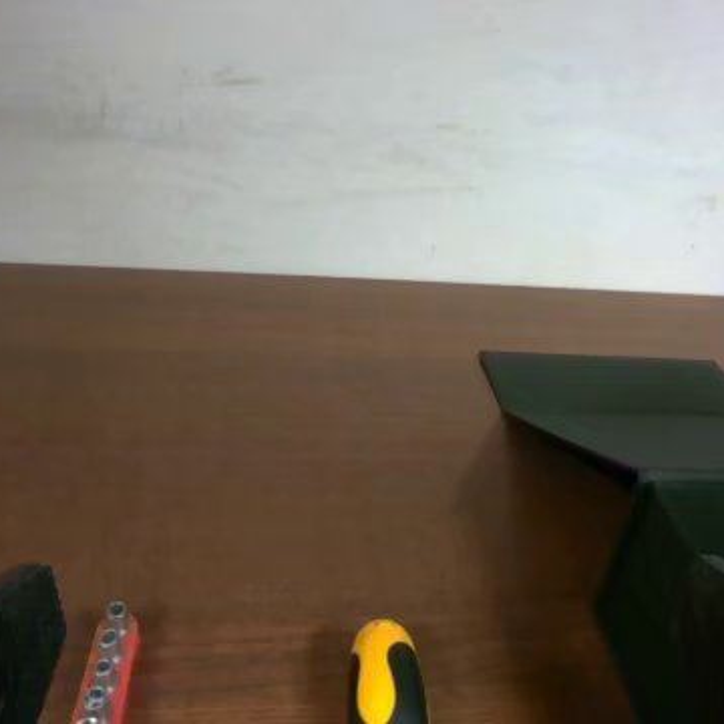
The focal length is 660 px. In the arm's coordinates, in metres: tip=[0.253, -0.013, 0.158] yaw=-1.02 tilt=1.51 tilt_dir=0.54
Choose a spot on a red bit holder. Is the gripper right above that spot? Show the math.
Red bit holder: pixel (115, 650)
Going straight down, the gripper lands: below the picture
Offset right in the picture ~ -0.086 m
Offset up in the picture ~ 0.097 m
Picture right, in the arm's axes = (cos(yaw), sin(yaw)) = (cos(-1.02), sin(-1.02)) = (0.523, -0.852)
Picture up, in the arm's axes = (-sin(yaw), cos(yaw)) = (0.852, 0.523)
Move = offset right * picture right + offset up * picture up = -0.086 * (0.523, -0.852) + 0.097 * (0.852, 0.523) = (0.038, 0.124) m
Target = tip + move = (0.253, -0.013) + (0.038, 0.124) = (0.291, 0.111) m
Length of the move = sqrt(0.038**2 + 0.124**2) = 0.130 m
Lined up (within 0.02 m)? 0.130 >= 0.02, so no
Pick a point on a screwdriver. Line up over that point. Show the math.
Screwdriver: pixel (387, 686)
Going straight down, the gripper lands: below the picture
Offset right in the picture ~ 0.019 m
Offset up in the picture ~ 0.079 m
Picture right, in the arm's axes = (cos(yaw), sin(yaw)) = (cos(-1.02), sin(-1.02)) = (0.523, -0.852)
Picture up, in the arm's axes = (-sin(yaw), cos(yaw)) = (0.852, 0.523)
Move = offset right * picture right + offset up * picture up = 0.019 * (0.523, -0.852) + 0.079 * (0.852, 0.523) = (0.077, 0.025) m
Target = tip + move = (0.253, -0.013) + (0.077, 0.025) = (0.330, 0.012) m
Length of the move = sqrt(0.077**2 + 0.025**2) = 0.081 m
Lined up before the move (within 0.02 m)? 0.081 >= 0.02, so no
